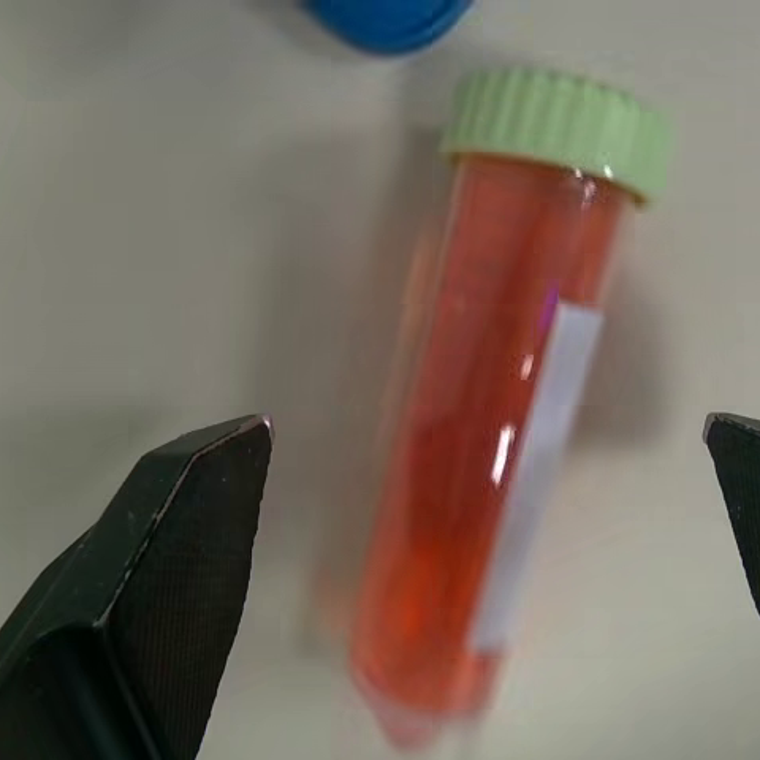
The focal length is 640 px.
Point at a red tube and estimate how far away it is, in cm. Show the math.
Position in the image: (488, 459)
Opposite edges: (443, 720), (571, 73)
Size in pixels = √((571 − 443)² + (720 − 73)²) = 660 px
Actual size ≈ 11.0 cm
Distance = focal length × actual size / size in pixels = 640 × 11.0 / 660 = 10.7 cm
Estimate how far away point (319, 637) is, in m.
0.123
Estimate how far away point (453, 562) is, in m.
0.107
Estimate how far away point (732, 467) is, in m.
0.094
